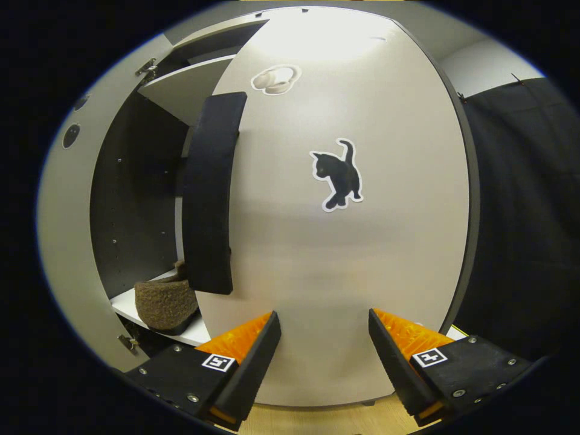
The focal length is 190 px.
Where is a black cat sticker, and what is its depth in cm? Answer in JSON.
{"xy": [338, 176], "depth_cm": 14.2}
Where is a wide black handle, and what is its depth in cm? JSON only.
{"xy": [208, 193], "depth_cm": 10.0}
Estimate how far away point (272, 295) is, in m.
0.145
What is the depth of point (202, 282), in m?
0.106
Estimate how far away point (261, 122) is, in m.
0.131
